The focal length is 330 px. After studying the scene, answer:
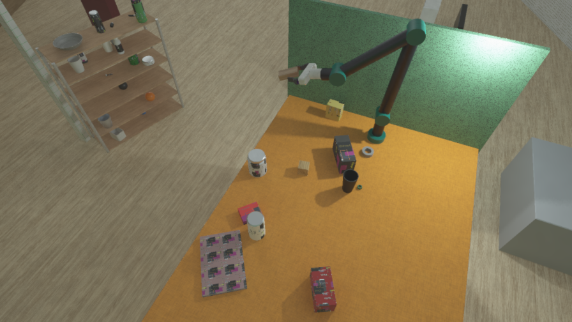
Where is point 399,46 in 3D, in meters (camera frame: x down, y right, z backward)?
(-0.425, 0.425, -1.250)

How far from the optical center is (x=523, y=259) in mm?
2103

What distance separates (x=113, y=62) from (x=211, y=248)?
5.513 feet

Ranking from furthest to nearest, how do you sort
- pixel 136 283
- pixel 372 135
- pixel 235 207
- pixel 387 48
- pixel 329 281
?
pixel 136 283 > pixel 372 135 > pixel 235 207 > pixel 387 48 > pixel 329 281

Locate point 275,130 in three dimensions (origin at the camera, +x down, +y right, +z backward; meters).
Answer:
(-0.158, -0.054, -1.707)

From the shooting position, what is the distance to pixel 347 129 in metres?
1.71

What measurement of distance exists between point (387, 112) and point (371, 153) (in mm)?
205

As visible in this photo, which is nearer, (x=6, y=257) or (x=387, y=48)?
(x=387, y=48)

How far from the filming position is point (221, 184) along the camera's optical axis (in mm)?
2444

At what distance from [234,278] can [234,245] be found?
0.13 metres

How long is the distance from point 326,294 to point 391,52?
909 mm

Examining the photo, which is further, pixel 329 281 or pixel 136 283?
pixel 136 283

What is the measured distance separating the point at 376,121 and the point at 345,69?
12.85 inches

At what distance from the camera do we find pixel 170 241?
2164 millimetres

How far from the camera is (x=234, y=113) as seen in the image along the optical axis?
2923 millimetres

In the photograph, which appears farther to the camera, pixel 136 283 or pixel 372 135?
pixel 136 283

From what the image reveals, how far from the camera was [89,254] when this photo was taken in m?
2.10

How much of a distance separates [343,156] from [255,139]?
1.35 m

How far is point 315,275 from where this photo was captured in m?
1.16

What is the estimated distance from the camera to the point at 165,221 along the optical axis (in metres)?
2.25

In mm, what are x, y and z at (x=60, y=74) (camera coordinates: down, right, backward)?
(-532, -1387, -2058)

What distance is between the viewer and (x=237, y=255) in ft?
4.17

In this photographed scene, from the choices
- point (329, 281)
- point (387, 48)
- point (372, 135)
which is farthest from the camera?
point (372, 135)
